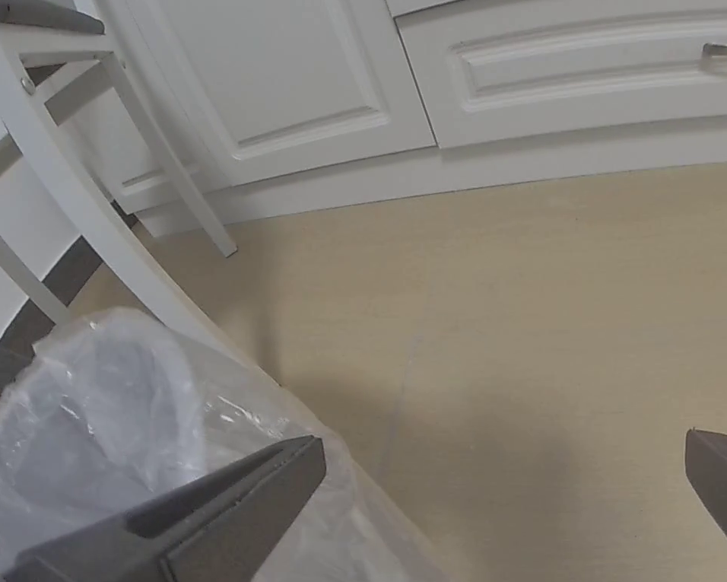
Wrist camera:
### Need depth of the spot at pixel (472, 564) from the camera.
25.7 cm.

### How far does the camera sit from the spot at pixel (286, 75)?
50.7 cm.

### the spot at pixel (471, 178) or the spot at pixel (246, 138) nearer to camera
The spot at pixel (471, 178).

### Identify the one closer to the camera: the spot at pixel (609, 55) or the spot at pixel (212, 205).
The spot at pixel (609, 55).

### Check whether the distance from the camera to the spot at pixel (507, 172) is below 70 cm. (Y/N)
Y.

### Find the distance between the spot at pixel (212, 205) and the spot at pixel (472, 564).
75.0 cm.

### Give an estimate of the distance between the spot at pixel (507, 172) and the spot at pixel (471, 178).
5.4 cm.

